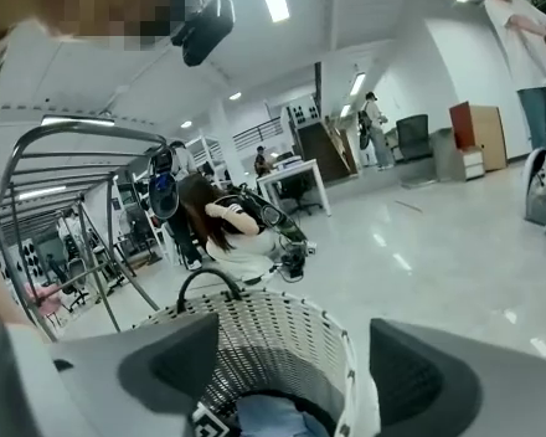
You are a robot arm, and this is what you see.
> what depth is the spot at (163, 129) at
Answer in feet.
around 12.5 ft
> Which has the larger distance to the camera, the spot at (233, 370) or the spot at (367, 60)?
the spot at (367, 60)
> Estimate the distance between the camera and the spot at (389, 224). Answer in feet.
around 4.6 ft
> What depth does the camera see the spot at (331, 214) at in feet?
around 8.1 ft
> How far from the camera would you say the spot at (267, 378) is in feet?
around 1.1 ft
